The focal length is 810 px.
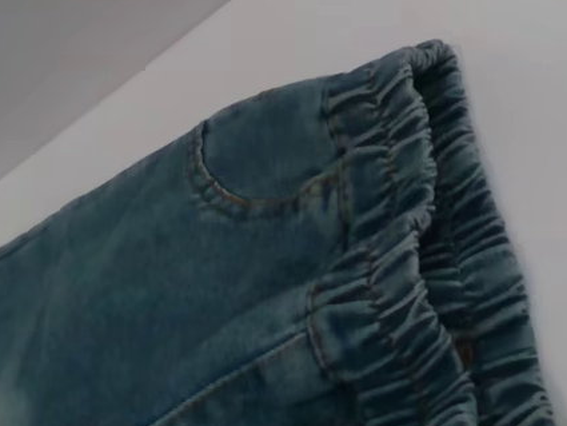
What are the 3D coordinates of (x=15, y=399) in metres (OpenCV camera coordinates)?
(-0.156, 0.110, 0.484)

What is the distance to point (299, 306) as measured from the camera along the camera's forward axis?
1.064 ft

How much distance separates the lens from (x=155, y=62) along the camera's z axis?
1.773 feet

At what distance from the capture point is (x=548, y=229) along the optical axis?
30.2 cm

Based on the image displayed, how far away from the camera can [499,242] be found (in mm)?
311

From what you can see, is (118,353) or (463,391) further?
(118,353)

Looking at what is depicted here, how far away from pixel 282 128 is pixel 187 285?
0.309ft

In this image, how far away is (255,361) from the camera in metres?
0.327

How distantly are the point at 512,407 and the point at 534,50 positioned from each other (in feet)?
0.502

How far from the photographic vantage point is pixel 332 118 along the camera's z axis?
0.379 m

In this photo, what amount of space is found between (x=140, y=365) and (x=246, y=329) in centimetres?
10.6

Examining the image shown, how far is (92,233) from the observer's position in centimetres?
49.5

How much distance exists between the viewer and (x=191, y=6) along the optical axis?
1.660 ft

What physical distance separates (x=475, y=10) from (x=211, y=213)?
0.546ft

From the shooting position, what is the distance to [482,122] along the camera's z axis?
1.133ft

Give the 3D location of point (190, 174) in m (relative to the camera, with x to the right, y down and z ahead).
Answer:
(-0.051, -0.021, 0.446)

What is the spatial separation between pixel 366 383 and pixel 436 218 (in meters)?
0.079

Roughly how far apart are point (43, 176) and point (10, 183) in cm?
4.3

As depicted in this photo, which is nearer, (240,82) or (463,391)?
(463,391)

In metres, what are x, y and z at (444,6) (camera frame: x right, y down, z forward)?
(0.077, -0.099, 0.386)
